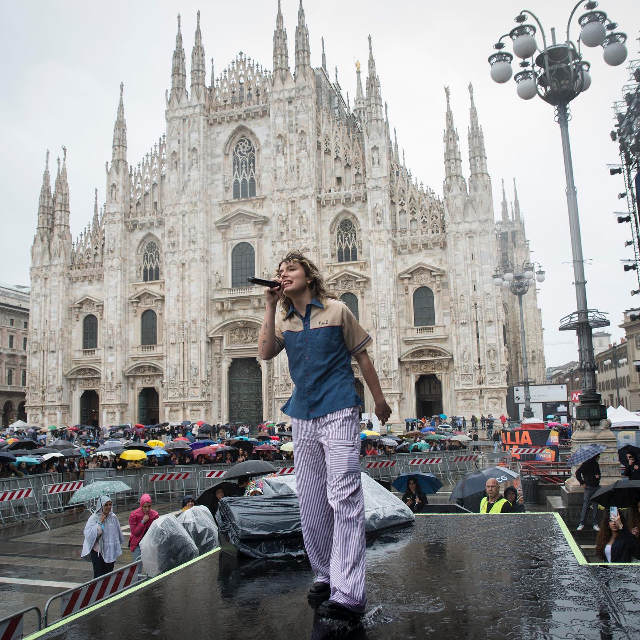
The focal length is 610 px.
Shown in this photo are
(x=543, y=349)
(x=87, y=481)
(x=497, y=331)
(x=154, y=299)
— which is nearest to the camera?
(x=87, y=481)

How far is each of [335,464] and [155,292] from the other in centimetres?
3214

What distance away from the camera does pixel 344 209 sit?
103 ft

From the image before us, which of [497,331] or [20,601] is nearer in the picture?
[20,601]

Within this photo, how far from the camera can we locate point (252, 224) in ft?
108

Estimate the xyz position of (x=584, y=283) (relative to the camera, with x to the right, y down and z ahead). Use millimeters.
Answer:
(4686, -637, 10820)

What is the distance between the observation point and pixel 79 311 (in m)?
35.0

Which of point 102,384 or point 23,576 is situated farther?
point 102,384

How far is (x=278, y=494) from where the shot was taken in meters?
4.43

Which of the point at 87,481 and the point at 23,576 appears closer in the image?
the point at 23,576

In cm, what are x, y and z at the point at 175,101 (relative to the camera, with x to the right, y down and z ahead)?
(-803, -1214, 3394)

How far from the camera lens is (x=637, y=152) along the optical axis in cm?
2550

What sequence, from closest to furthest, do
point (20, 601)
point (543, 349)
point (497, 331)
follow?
point (20, 601)
point (497, 331)
point (543, 349)

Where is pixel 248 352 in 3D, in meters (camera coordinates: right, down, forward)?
(-3.75, 1.67, 31.91)

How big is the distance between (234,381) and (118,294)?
26.4ft

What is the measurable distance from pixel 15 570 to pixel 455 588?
7.61 meters

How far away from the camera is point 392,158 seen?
106 ft

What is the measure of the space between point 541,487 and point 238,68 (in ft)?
96.1

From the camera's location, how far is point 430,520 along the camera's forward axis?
4852mm

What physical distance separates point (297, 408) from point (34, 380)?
3546cm

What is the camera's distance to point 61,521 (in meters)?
12.4

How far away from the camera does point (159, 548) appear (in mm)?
5070

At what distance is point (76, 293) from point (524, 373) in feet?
81.8
